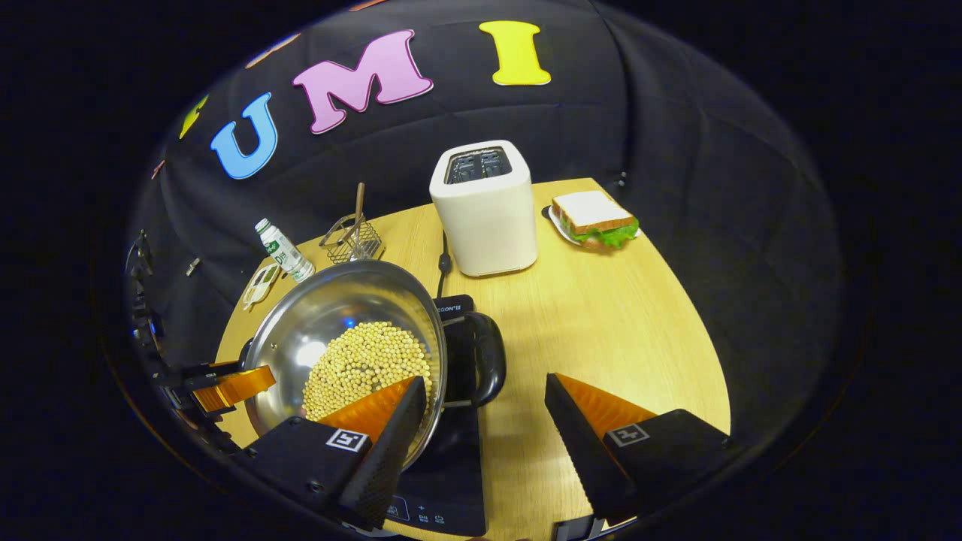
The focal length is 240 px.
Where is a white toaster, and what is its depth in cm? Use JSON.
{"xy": [482, 196], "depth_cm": 25.7}
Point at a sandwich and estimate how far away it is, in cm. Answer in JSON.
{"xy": [599, 224], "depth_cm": 32.7}
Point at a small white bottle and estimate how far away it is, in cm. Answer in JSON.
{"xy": [298, 267], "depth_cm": 46.2}
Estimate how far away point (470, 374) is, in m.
0.222
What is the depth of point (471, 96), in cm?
48.1
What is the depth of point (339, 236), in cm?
58.0
